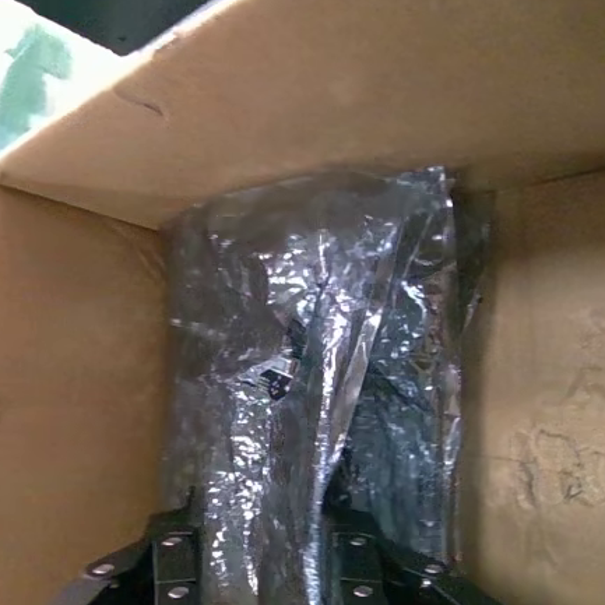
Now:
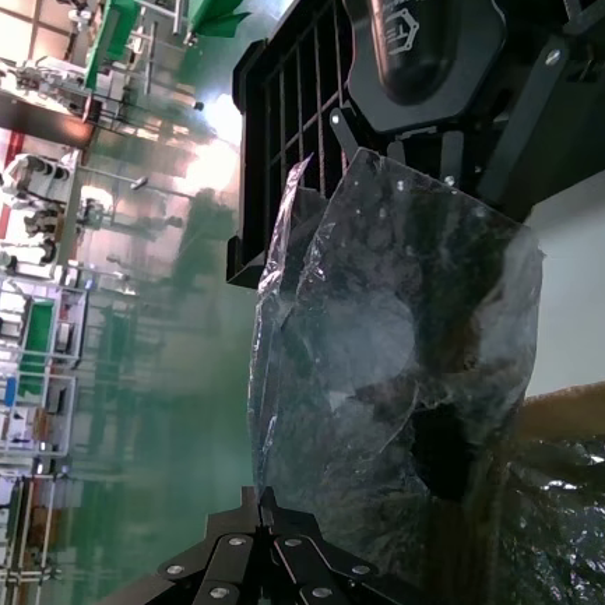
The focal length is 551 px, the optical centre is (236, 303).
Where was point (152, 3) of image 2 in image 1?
out of view
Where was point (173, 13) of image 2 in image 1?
out of view
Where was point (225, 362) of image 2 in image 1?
hidden
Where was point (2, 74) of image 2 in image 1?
out of view
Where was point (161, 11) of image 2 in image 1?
out of view
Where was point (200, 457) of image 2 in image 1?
hidden
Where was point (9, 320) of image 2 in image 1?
out of view
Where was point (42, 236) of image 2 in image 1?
out of view
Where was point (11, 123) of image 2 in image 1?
out of view
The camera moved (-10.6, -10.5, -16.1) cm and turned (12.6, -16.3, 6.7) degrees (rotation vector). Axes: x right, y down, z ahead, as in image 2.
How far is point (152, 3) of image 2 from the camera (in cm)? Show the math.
In image 1: out of view, so can't triangulate
Estimated depth ≈ 511.6 cm
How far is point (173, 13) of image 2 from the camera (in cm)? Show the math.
In image 1: out of view, so can't triangulate
Estimated depth ≈ 504.9 cm
